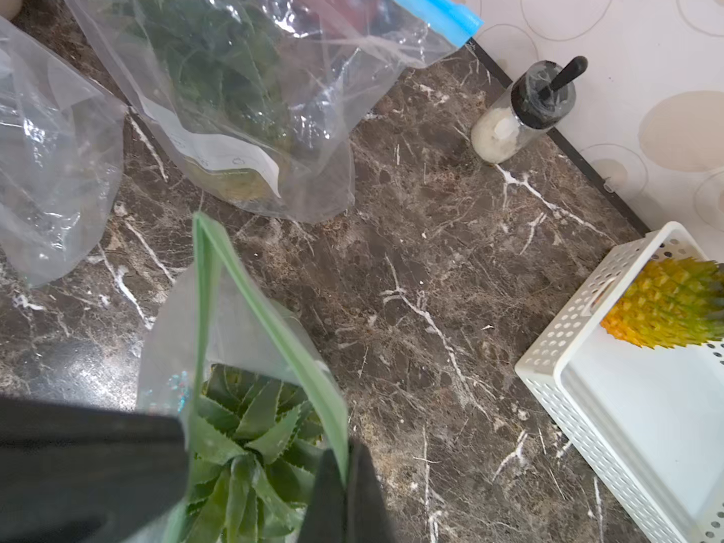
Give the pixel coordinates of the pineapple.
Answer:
(245, 454)

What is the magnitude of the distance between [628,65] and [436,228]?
0.292 metres

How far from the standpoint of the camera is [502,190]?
47.7cm

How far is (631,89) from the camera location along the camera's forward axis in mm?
447

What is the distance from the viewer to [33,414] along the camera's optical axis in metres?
0.061

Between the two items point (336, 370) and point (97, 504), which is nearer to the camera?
point (97, 504)

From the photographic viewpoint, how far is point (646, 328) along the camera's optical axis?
0.414 metres

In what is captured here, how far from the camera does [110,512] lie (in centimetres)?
6.6

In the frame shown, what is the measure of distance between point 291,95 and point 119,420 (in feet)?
0.506

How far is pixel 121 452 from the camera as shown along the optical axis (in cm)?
6.5

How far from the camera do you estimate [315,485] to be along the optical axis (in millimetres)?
76

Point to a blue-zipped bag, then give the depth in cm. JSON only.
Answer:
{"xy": [240, 75], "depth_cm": 17.3}

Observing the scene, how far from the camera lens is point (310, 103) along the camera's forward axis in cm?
17.4

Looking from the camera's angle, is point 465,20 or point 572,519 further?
point 572,519

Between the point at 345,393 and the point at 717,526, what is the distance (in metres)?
0.502

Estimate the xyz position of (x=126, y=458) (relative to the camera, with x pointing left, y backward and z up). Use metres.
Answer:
(0.047, -0.066, -0.035)

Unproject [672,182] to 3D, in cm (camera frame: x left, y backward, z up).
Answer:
(-42.6, -49.3, 11.5)

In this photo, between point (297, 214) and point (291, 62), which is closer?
point (291, 62)

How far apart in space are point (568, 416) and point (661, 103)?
0.373 m
